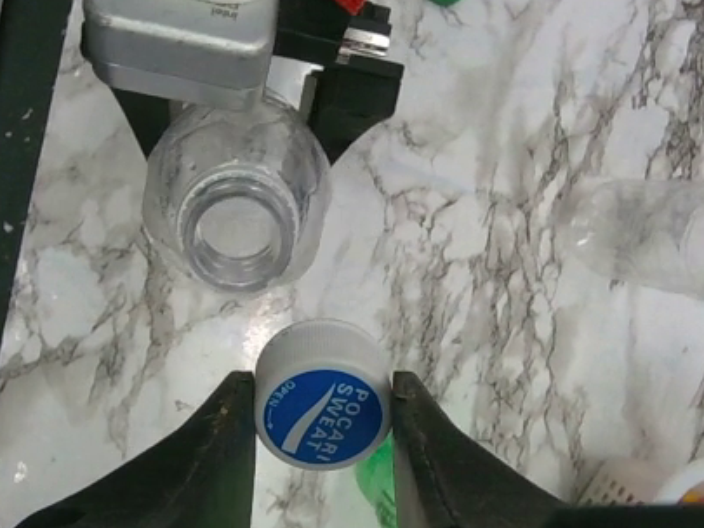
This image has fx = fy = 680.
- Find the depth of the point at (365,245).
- 43.2 centimetres.
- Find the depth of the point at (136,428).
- 41.7 centimetres.
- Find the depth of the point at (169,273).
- 40.8 centimetres.
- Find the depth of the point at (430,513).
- 7.4 centimetres.
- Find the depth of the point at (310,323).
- 14.2 centimetres.
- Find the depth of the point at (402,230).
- 43.6 centimetres.
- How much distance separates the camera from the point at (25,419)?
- 40.1 centimetres.
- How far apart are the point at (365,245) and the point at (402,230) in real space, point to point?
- 2.6 centimetres.
